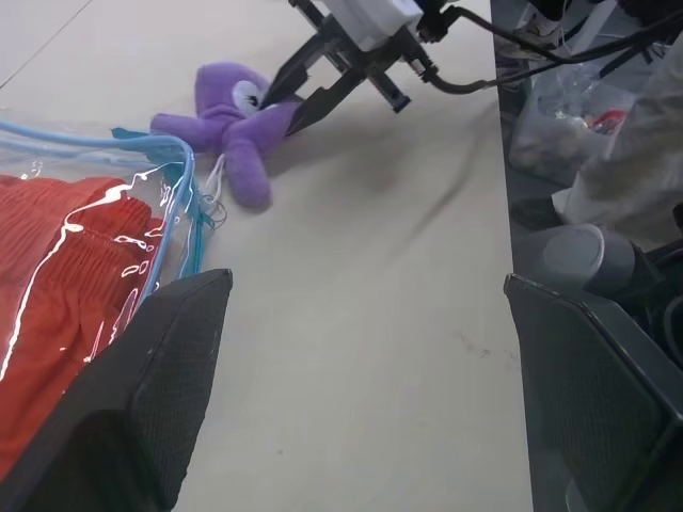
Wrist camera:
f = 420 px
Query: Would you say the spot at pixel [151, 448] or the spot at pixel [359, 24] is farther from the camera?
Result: spot at pixel [359, 24]
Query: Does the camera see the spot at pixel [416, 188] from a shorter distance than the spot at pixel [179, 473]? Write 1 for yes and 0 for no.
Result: 0
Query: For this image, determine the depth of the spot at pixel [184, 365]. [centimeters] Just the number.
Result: 7.1
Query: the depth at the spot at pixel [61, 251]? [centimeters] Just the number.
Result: 21.5
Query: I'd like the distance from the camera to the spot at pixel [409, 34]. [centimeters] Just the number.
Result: 25.9
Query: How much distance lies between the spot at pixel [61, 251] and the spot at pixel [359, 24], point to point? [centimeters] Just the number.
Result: 20.9
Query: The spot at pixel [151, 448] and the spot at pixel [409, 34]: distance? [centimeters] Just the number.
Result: 26.8
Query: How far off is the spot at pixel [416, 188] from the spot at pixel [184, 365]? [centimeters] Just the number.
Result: 26.2
